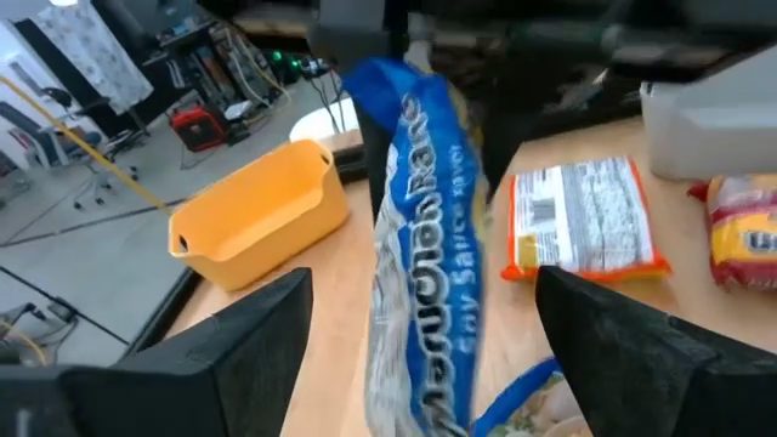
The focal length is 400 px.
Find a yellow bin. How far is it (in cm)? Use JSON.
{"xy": [273, 206], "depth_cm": 53.6}
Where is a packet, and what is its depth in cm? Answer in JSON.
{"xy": [578, 202], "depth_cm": 31.8}
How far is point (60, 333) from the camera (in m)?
2.207
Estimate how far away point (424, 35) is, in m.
0.132
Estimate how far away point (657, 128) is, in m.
0.313
